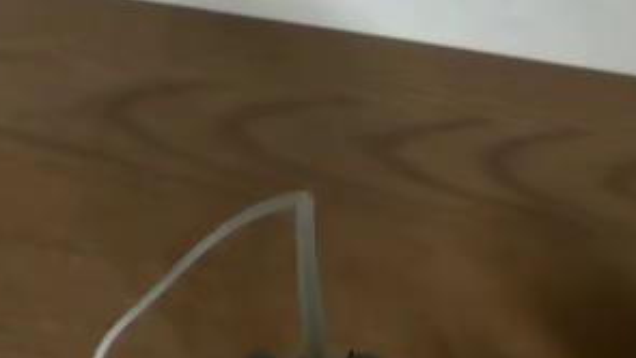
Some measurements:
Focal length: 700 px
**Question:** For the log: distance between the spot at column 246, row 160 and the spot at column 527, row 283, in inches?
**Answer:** around 8.7 inches

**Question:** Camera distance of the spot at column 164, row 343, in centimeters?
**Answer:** around 44.5 centimeters

